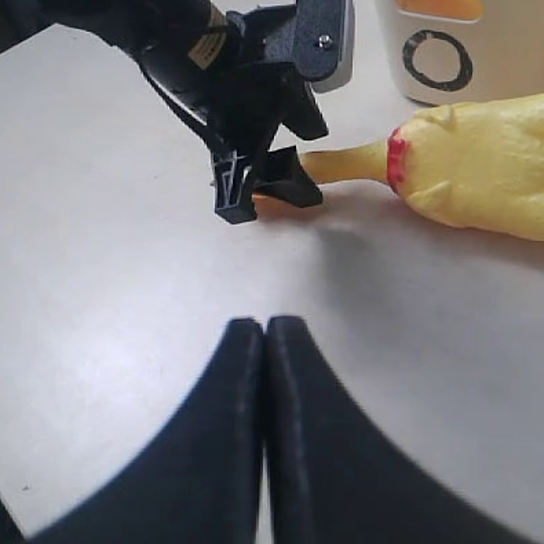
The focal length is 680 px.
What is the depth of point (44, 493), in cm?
39.7
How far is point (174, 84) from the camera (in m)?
0.403
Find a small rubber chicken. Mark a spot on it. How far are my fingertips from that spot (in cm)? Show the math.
Where the fingertips would meet: pixel (262, 365), depth: about 12.0 cm
Small rubber chicken: pixel (510, 165), depth: about 42.2 cm
Forward = object depth - fingertip depth = 42.2 - 12.0 = 30.2 cm
Right of the fingertips: about 15.2 cm
Down from the fingertips: about -4.4 cm
Straight-line distance = sqrt(forward^2 + right^2 + down^2) = sqrt(30.2^2 + 15.2^2 + (-4.4)^2) = 34.1 cm
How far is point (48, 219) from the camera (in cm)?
61.2
